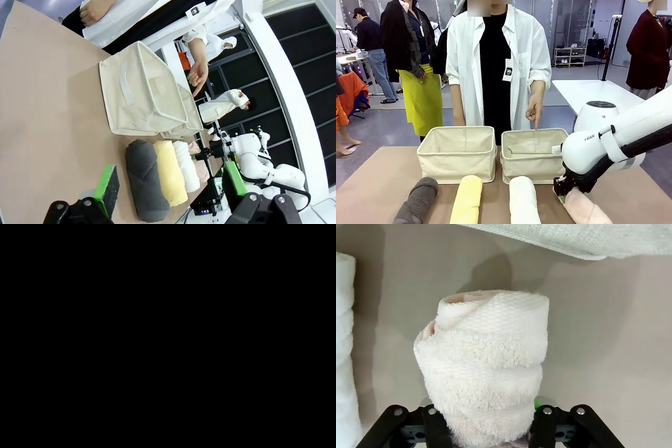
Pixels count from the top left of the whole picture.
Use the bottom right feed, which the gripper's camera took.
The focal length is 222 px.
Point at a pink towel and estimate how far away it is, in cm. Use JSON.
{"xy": [483, 352], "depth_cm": 9.1}
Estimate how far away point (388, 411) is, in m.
0.099
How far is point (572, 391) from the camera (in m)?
0.185
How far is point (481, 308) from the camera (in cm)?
9.2
